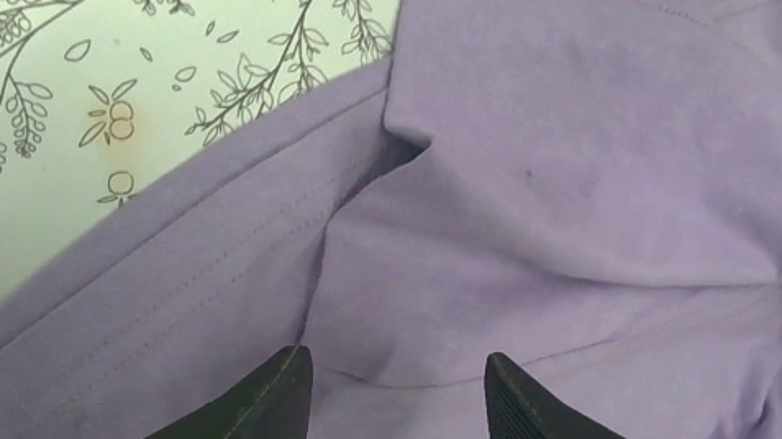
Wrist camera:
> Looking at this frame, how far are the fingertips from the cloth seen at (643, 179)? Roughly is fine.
~13 cm.
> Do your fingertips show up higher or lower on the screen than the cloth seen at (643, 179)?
Lower.
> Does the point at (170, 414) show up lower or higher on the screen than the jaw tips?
Lower.
